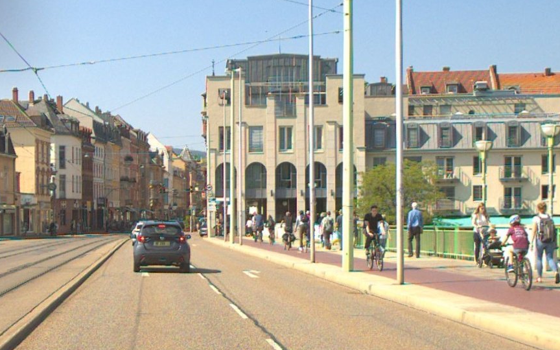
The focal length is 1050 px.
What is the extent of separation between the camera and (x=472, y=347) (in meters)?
13.1

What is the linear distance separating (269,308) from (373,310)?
1791mm

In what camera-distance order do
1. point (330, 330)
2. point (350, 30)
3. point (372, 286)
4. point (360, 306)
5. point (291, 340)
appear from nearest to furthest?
point (291, 340) < point (330, 330) < point (360, 306) < point (372, 286) < point (350, 30)

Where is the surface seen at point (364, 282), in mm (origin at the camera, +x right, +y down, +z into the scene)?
(1899, 2324, 23939)

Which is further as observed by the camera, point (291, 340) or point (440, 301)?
point (440, 301)

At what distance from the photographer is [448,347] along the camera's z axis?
13.1 metres

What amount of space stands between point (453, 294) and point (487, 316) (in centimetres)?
394

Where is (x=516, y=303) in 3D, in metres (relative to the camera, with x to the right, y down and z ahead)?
(3.77, 1.96, 17.18)

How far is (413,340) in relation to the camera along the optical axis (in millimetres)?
13797

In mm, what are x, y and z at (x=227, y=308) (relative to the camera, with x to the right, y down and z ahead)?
(-907, 2220, 18188)

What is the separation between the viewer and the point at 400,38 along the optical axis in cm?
2318

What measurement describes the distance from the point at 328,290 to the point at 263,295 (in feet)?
8.88

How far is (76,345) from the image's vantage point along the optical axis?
495 inches

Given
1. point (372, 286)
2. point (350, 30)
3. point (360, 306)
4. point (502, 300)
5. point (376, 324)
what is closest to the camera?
point (376, 324)

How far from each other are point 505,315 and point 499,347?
2177mm

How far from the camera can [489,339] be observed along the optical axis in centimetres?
1402

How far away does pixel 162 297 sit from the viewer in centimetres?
2100

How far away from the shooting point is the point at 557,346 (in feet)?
42.3

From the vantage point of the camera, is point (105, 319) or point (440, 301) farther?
point (440, 301)

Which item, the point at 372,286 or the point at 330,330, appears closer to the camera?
the point at 330,330

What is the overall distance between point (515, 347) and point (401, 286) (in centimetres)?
865

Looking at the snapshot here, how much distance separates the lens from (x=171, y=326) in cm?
1506

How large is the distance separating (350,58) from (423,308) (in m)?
11.6
